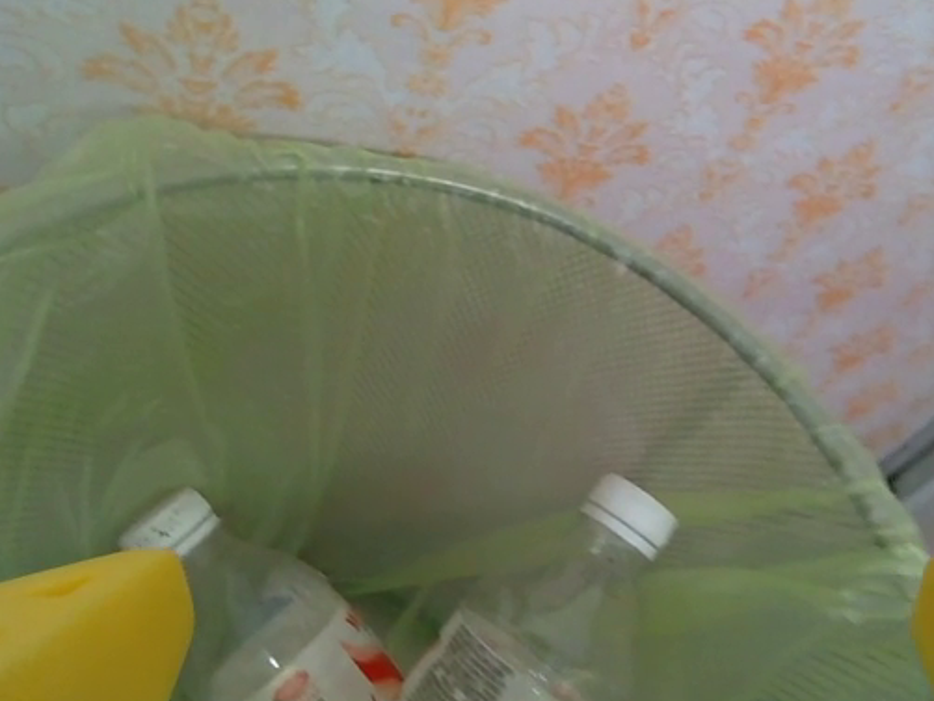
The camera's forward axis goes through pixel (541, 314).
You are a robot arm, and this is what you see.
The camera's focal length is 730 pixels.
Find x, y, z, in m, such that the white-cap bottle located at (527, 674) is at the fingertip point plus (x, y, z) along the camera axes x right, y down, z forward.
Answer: (-0.006, 0.081, 0.140)
